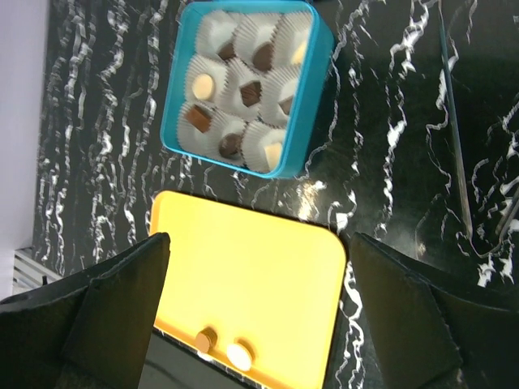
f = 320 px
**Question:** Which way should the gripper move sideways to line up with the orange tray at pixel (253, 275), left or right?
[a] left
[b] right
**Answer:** [a] left

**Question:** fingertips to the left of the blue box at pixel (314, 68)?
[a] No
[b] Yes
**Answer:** [b] Yes

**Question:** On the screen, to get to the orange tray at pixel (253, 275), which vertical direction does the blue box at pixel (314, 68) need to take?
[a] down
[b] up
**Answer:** [a] down

